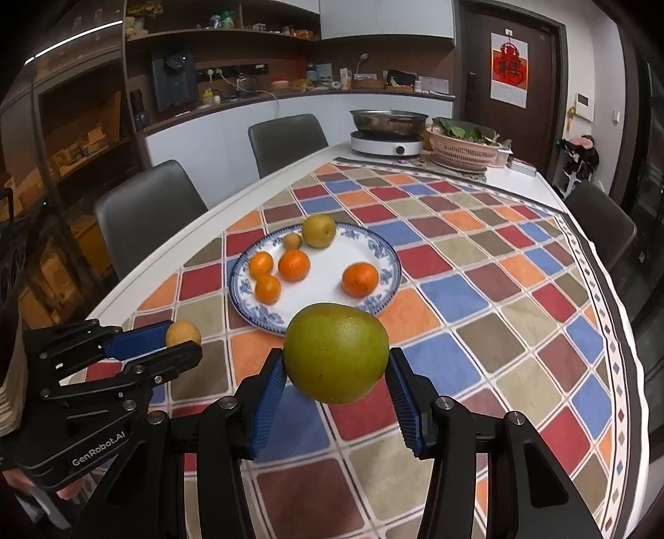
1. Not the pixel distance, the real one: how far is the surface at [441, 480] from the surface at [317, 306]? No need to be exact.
Looks like 8 centimeters.
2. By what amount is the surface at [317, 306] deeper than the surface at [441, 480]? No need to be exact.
I'd say 7 centimeters.
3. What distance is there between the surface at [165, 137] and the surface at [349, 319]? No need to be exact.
Approximately 107 centimeters.
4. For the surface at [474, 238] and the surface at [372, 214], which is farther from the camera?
That would be the surface at [372, 214].
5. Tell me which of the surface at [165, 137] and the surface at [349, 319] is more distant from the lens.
The surface at [165, 137] is the more distant one.
